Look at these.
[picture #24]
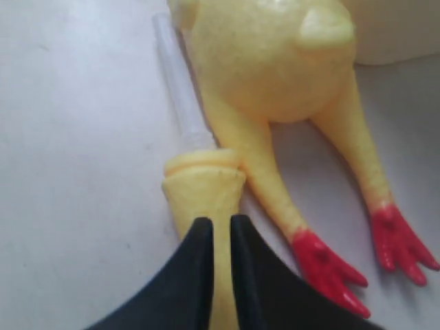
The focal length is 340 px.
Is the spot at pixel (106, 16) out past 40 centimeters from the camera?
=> No
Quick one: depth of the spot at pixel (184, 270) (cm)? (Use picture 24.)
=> 8.3
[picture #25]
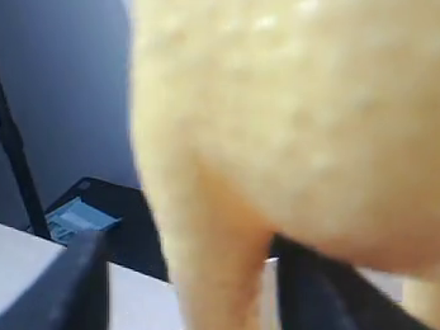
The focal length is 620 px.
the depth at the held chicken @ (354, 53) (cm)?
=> 7.3
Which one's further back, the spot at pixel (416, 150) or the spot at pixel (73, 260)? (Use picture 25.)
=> spot at pixel (73, 260)
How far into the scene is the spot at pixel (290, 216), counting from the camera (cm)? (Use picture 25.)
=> 8.9
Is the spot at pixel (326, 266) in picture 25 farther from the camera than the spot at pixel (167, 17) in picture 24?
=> No
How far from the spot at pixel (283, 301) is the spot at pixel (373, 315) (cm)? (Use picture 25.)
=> 3.3
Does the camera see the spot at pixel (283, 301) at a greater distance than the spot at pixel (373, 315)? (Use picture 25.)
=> Yes
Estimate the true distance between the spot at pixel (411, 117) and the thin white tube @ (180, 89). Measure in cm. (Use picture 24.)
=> 15.2
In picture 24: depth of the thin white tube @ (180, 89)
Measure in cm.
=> 20.2
